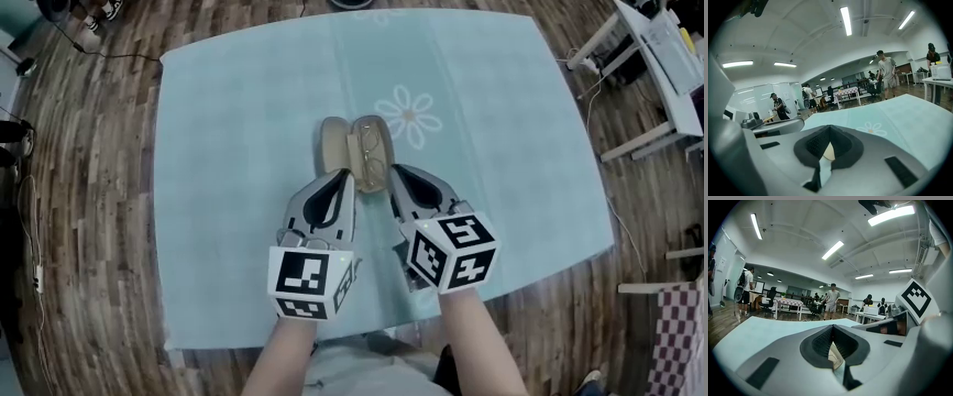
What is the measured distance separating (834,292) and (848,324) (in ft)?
6.027

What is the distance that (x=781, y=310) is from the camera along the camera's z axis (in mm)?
2249

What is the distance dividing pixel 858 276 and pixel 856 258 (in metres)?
1.196

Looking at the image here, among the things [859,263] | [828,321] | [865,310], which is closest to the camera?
[828,321]

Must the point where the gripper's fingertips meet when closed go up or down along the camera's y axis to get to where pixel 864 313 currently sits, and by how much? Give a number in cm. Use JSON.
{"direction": "down", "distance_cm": 47.0}

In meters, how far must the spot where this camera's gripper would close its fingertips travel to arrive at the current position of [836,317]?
3.467

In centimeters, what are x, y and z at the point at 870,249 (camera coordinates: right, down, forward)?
(163.1, -198.5, 173.6)

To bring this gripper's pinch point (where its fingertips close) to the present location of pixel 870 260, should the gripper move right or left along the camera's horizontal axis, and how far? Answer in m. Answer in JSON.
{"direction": "right", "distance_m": 2.097}

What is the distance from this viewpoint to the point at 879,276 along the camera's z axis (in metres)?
3.129

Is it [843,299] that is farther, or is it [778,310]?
[843,299]

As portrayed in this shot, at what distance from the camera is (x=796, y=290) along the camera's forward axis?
4.693 m

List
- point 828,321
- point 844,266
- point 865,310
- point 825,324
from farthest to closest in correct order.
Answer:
point 844,266 → point 865,310 → point 828,321 → point 825,324

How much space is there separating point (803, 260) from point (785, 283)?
10.461 feet

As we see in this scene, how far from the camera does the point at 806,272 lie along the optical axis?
2926 mm

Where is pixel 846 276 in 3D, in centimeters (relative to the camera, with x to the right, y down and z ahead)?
(126.6, -163.5, 447.5)

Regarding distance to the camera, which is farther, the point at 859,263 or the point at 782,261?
the point at 859,263

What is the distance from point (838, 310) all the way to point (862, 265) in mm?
4419

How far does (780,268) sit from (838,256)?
3135mm

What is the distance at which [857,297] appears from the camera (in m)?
4.740

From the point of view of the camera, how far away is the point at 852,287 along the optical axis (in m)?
5.214

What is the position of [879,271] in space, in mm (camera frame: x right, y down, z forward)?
(3075, -1603, 2818)

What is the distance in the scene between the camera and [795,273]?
2643mm

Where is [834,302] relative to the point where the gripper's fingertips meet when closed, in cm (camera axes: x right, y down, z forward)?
(13.2, 15.3, 231.9)

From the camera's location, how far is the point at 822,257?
7.215ft

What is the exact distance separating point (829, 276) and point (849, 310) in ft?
11.239

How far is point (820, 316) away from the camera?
9.507 ft

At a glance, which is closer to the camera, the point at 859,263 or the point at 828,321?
the point at 828,321
